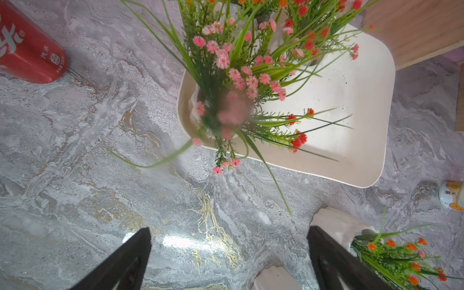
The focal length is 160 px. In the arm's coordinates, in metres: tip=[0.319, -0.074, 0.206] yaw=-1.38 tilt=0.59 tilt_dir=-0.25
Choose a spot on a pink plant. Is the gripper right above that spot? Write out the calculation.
Pink plant: pixel (236, 75)
Spot straight below the gripper: (199, 180)
Offset right in the picture ≈ 0.013 m
Offset up in the picture ≈ 0.102 m
Picture right, in the arm's axes = (cos(yaw), sin(yaw)) = (cos(-1.38), sin(-1.38)) = (0.190, -0.982)
Picture up, in the arm's axes = (-sin(yaw), cos(yaw)) = (0.982, 0.190)
Move = offset right × picture right + offset up × picture up = 0.013 × (0.190, -0.982) + 0.102 × (0.982, 0.190) = (0.103, 0.007) m
Goal = tip + move = (0.319, -0.074) + (0.103, 0.007) = (0.422, -0.067) m
Distance to move = √(0.103² + 0.007²) = 0.103 m
Lined up (within 0.02 m)? 0.103 ≥ 0.02, so no
